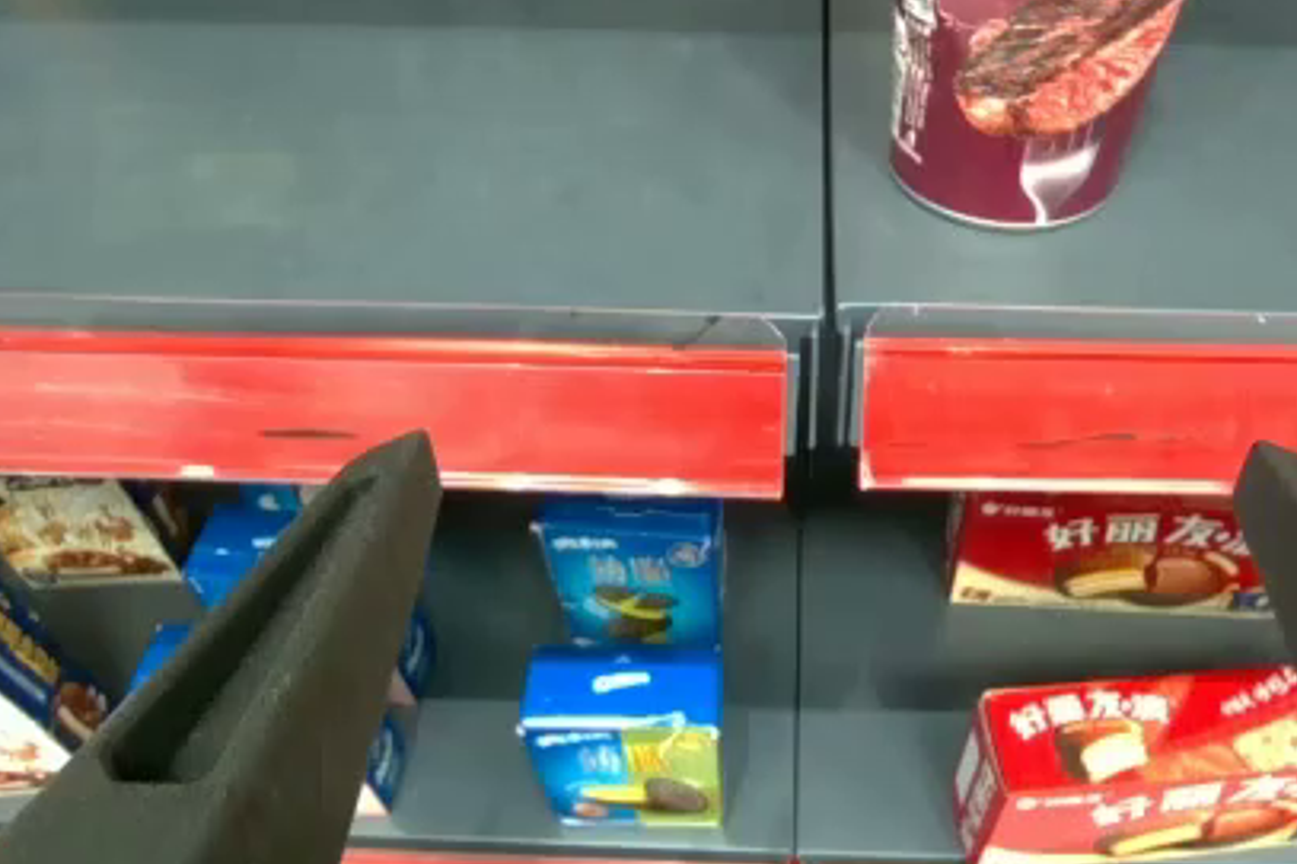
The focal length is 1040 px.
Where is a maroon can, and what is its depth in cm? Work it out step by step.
Pixel: (1034, 7)
Edges: (897, 79), (1148, 79)
Span in the image = 1148 - 897 = 251 px
Physical span: about 6.1 cm
Depth = focal length * physical span / span in the image = 1040 * 6.1 / 251 = 25.3 cm
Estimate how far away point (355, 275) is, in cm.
27.0
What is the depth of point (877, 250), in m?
0.274
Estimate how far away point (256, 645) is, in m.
0.089
